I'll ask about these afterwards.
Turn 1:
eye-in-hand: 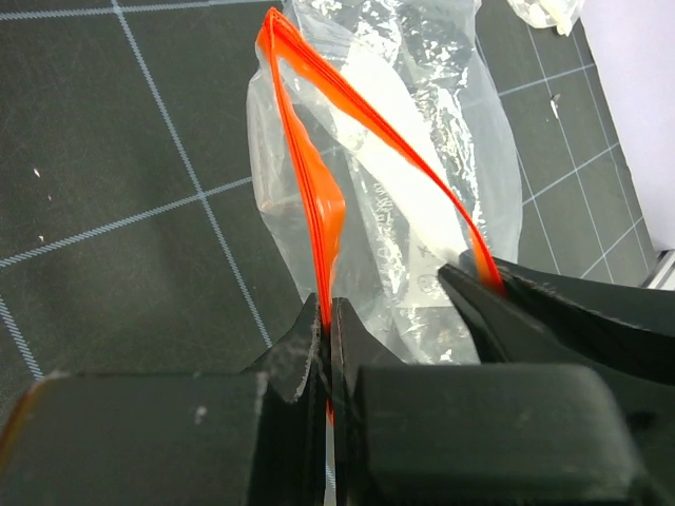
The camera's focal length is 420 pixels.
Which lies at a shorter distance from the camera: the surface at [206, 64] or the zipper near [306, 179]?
The zipper near [306, 179].
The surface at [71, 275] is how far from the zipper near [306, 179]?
0.148 m.
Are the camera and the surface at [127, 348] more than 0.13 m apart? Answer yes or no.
Yes.
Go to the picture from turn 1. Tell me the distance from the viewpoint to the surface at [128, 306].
0.206 m.
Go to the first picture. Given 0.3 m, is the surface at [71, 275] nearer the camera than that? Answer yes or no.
Yes.
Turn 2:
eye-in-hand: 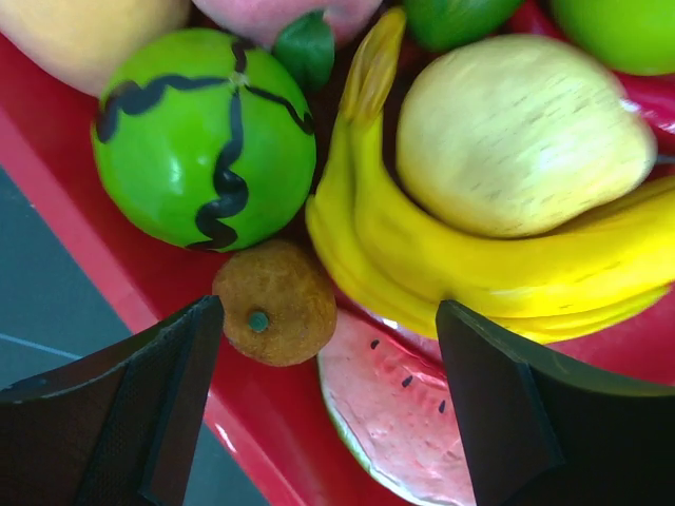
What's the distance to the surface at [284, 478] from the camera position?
0.163 m.
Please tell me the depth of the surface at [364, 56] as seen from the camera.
0.149 m.
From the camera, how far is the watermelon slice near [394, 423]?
0.201 m.
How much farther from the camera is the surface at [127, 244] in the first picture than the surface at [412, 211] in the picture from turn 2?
0.059 m.
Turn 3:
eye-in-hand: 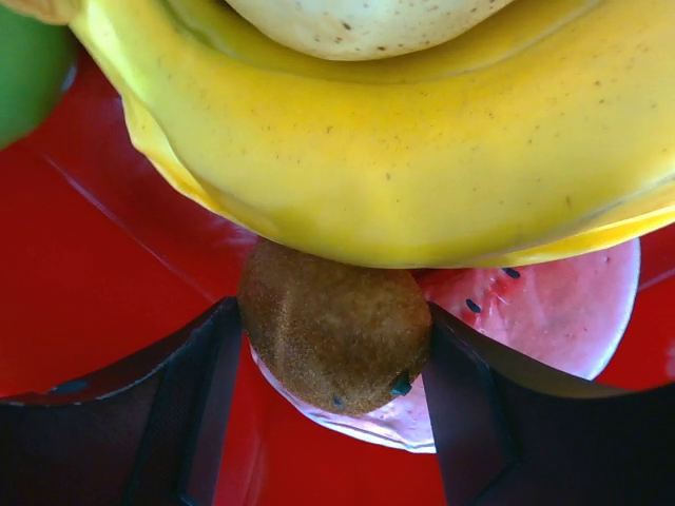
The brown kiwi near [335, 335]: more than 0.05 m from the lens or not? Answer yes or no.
Yes.
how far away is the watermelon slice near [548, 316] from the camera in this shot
0.138 m.
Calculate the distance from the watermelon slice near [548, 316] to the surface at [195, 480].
0.117 m.
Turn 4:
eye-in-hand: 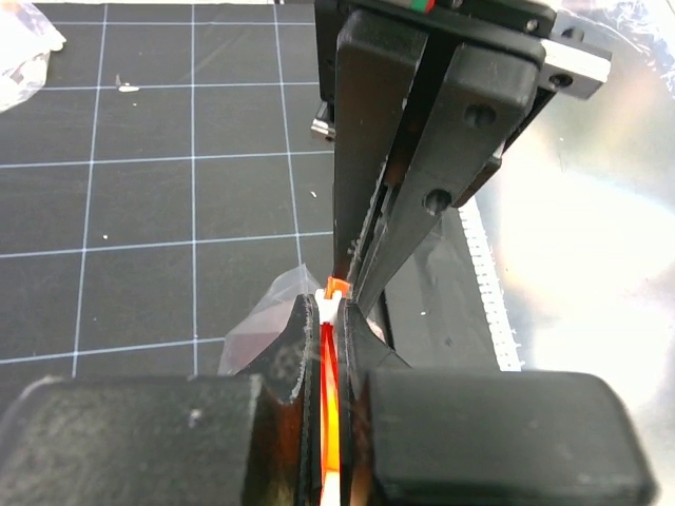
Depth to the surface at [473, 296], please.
0.444 m.
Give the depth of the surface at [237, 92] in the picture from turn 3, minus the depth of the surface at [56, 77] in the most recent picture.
-0.406 m.
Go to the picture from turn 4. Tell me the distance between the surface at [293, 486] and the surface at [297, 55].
0.561 m.
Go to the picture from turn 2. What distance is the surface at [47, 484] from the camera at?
0.061 m.
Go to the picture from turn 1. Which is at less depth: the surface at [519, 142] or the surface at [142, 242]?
The surface at [142, 242].
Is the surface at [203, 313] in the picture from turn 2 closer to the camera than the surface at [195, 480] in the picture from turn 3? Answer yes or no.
No.
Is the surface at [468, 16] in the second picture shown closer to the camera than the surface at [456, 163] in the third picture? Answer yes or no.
No.
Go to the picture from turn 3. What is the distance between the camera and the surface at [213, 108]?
0.079 m.
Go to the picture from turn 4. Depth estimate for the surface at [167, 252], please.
0.425 m.
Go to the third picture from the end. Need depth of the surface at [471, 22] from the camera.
0.142 m.
